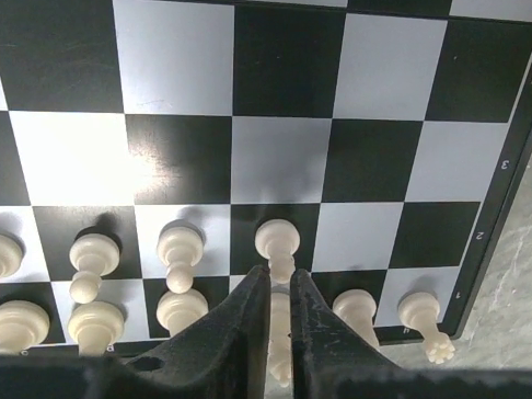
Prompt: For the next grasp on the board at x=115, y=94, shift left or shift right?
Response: left

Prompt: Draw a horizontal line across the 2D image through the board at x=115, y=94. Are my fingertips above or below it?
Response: below

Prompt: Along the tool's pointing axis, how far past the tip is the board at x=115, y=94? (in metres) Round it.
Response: 0.03 m

